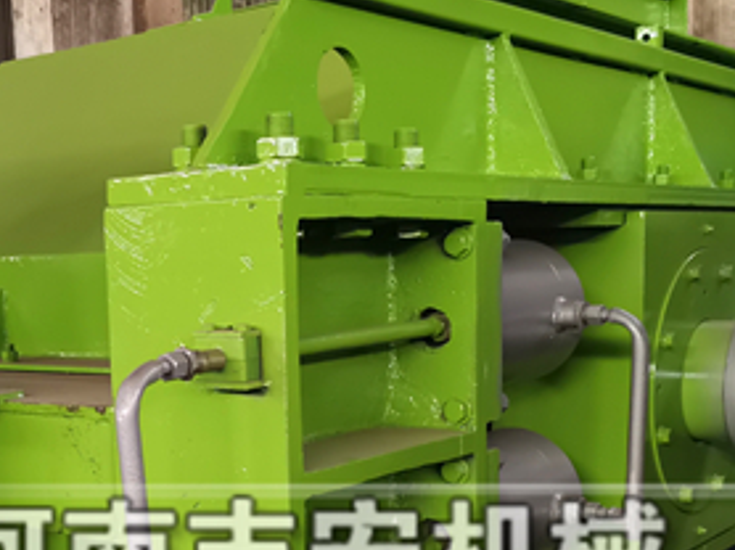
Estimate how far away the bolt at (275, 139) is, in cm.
180.3
